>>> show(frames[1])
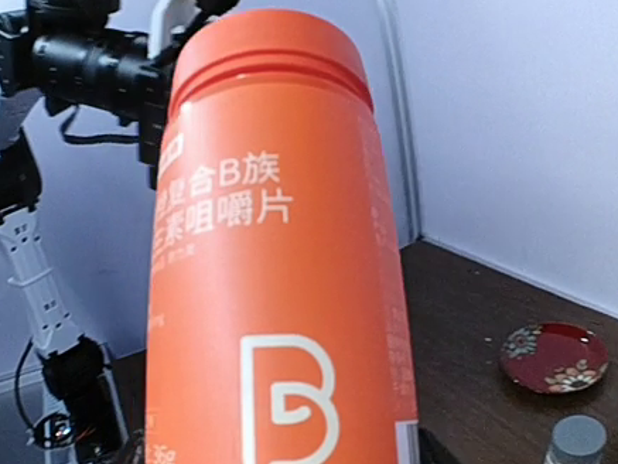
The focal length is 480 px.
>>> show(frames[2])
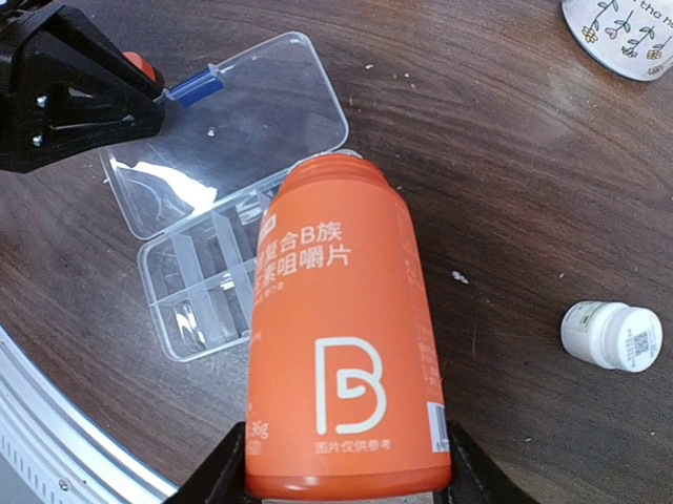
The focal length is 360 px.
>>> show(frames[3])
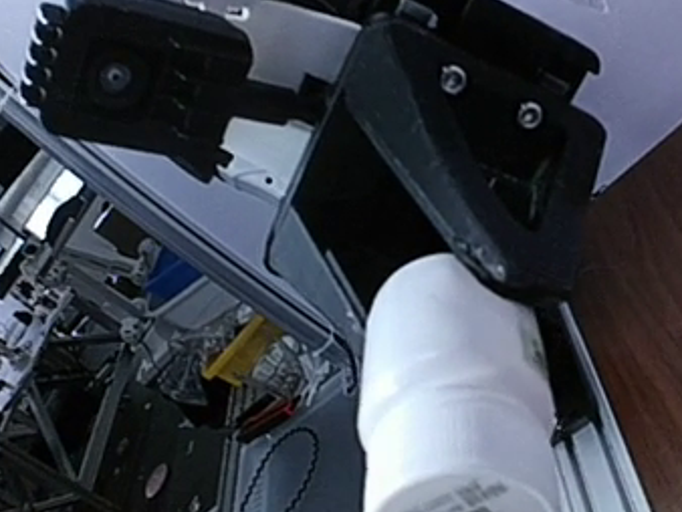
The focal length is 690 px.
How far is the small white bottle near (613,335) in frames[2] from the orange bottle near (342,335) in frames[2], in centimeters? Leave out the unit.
10.9
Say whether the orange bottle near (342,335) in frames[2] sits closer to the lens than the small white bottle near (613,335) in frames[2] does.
yes
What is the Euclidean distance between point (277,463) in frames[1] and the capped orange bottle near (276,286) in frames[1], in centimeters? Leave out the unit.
2.7
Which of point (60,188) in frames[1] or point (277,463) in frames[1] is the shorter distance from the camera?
point (277,463) in frames[1]
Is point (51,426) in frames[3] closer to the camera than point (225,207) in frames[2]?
no
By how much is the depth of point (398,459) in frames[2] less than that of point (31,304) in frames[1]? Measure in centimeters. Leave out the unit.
46.6
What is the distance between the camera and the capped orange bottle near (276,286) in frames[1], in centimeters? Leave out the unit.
7.4
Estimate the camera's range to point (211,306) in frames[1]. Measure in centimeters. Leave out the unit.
7.4
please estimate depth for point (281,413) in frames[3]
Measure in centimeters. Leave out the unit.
91.9
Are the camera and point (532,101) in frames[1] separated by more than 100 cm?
no
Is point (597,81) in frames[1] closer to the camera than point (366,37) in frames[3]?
no
